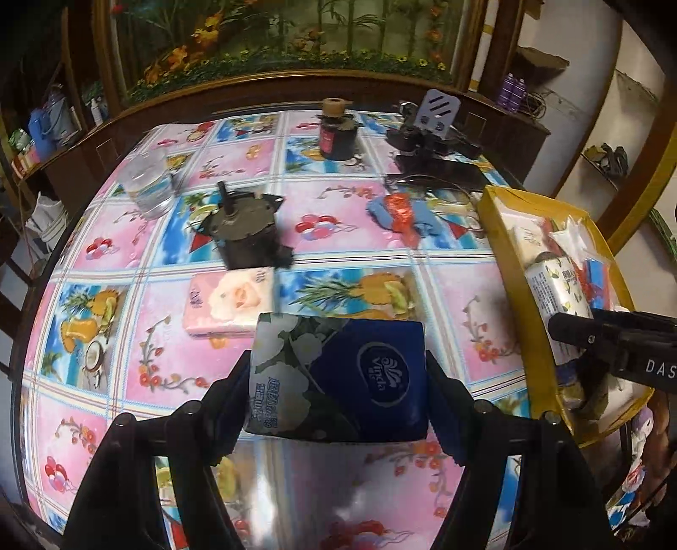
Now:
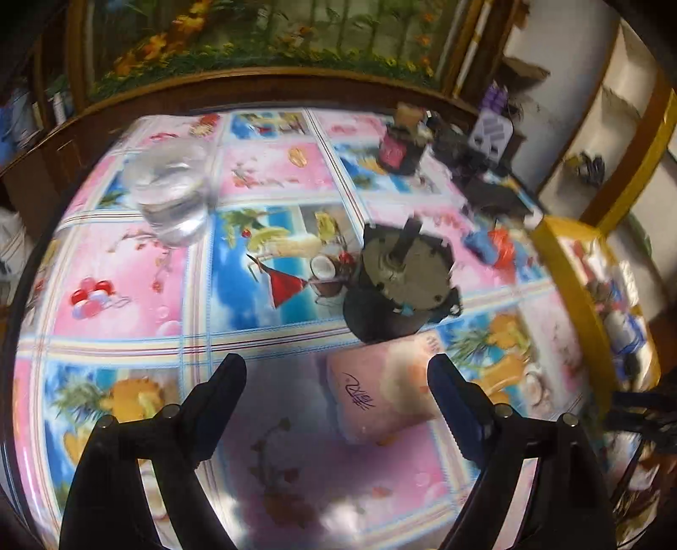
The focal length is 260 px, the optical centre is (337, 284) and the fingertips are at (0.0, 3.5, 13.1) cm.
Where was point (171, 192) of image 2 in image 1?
[144, 183]
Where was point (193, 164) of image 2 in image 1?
[158, 166]
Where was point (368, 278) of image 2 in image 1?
[210, 224]
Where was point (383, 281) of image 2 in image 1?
[219, 225]
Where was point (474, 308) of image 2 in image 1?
[349, 263]
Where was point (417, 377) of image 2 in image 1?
[237, 295]
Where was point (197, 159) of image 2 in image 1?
[161, 162]
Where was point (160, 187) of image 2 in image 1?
[137, 180]
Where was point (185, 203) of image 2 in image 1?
[154, 190]
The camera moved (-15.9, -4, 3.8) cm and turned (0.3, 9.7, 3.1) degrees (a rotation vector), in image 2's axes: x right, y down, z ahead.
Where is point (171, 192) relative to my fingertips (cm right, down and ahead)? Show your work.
Match in image 1: (144, 183)
Lens distortion: too large to triangulate
Depth by eye ≈ 15.0 cm
Right of the camera ≈ -11.8 cm
Down from the camera ≈ -6.6 cm
Offset = (right, down, depth) − fingertips = (-11.8, -6.6, 15.0) − (0.0, 3.5, 13.1) = (-11.8, -10.1, 1.9) cm
Would closing now pinch that exact spot? no
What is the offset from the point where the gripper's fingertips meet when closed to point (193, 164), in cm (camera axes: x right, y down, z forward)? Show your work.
Match in image 1: (158, 166)
Lens distortion: too large to triangulate
Depth by eye ≈ 16.2 cm
Right of the camera ≈ -11.1 cm
Down from the camera ≈ -9.2 cm
Offset = (right, down, depth) − fingertips = (-11.1, -9.2, 16.2) − (0.0, 3.5, 13.1) = (-11.1, -12.7, 3.1) cm
Would closing now pinch that exact spot? no
